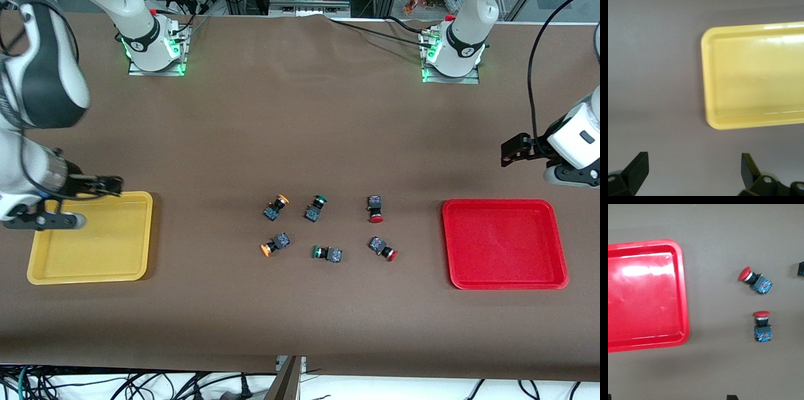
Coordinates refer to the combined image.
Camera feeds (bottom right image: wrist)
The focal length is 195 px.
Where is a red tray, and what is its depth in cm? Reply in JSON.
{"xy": [617, 295], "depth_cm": 50.5}
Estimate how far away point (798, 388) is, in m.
0.56
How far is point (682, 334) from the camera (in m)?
0.51
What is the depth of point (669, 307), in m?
0.51
